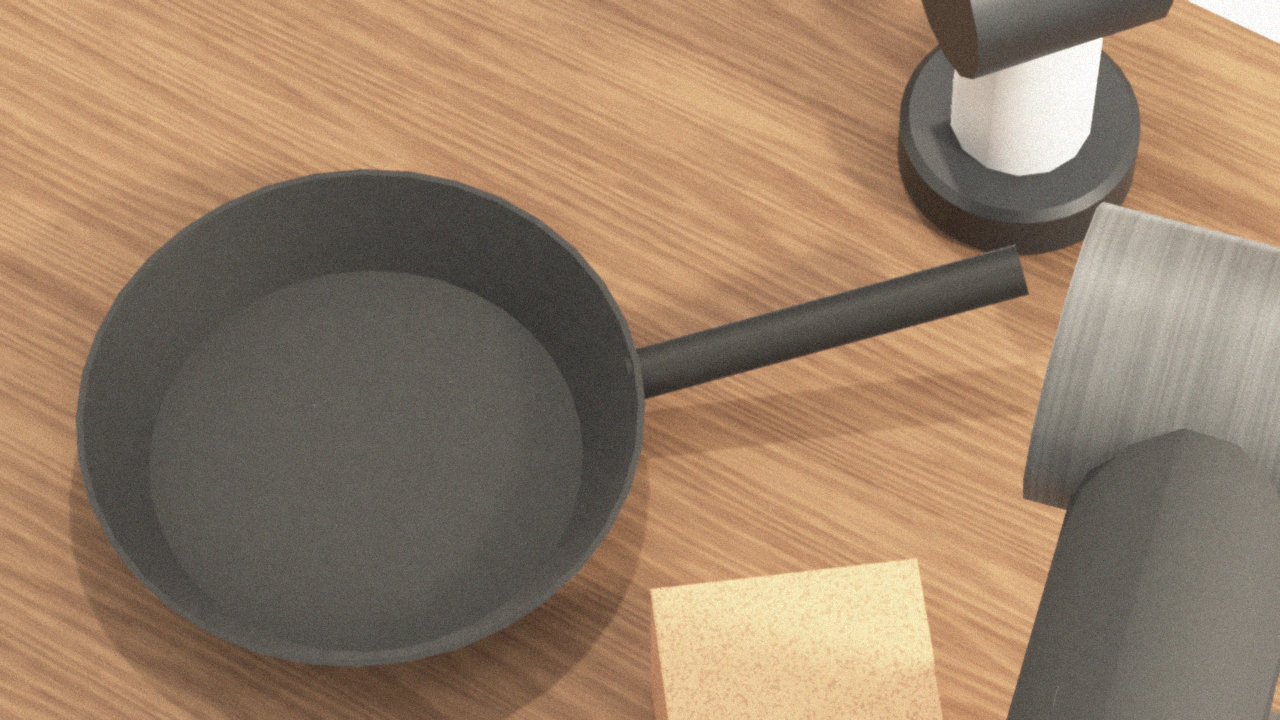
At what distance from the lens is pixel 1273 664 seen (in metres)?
1.53

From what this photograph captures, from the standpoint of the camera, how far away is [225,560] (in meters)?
2.04

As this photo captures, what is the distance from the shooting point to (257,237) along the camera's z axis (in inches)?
82.21

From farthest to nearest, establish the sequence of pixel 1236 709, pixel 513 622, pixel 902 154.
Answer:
pixel 902 154
pixel 513 622
pixel 1236 709

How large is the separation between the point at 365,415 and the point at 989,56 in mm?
316

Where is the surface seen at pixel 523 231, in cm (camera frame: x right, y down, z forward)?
(-5.0, -5.5, 207.6)

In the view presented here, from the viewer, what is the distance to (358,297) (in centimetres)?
210.1

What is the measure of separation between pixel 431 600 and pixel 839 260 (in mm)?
243

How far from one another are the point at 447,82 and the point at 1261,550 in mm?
728

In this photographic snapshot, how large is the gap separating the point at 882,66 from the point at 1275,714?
43.2 centimetres

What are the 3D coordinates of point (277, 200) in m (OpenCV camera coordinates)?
(-0.157, -0.069, 2.084)

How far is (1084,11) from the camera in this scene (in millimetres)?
1976

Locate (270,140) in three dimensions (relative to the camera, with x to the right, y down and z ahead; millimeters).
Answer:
(-165, -98, 2147)

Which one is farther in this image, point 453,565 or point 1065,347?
point 453,565

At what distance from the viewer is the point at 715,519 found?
2050 millimetres

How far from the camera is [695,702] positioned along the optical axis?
1.90m

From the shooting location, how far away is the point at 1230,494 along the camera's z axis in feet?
4.98

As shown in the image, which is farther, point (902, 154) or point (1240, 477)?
point (902, 154)

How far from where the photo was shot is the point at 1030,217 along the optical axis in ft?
6.84

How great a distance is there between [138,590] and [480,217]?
0.720 ft

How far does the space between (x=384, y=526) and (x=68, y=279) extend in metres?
0.19

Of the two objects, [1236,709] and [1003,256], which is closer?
[1236,709]

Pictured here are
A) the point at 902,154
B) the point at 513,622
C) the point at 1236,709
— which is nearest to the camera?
the point at 1236,709
